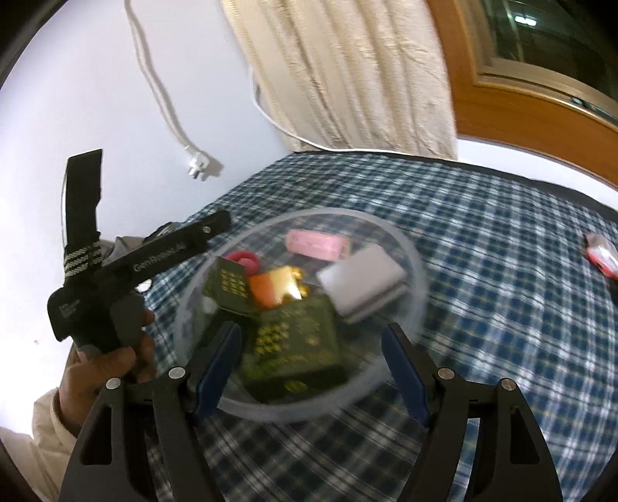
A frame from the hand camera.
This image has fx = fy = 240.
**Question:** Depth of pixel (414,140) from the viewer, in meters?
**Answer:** about 0.400 meters

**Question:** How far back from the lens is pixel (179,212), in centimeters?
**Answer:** about 46.8 centimeters

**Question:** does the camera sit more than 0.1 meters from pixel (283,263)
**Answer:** yep

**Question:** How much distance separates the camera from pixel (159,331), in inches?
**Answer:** about 9.2 inches

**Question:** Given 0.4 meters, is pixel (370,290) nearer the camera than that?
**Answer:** yep

